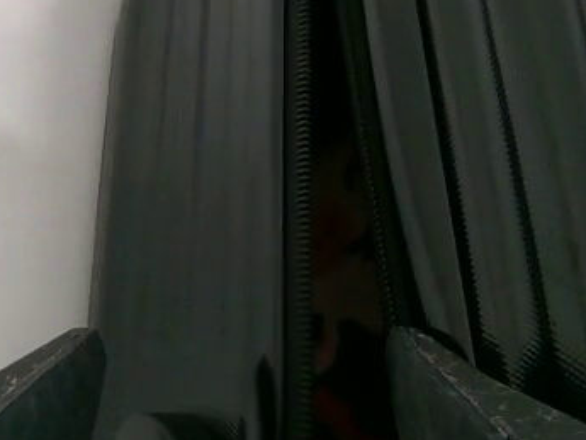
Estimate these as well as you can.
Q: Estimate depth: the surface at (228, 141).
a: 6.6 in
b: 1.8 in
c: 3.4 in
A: a
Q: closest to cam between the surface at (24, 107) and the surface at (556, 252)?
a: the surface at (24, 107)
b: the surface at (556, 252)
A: b
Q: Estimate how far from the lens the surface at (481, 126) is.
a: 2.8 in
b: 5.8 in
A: b
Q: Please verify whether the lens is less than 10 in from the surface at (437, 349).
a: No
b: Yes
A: b
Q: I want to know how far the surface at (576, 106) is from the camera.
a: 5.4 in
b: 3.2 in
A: a
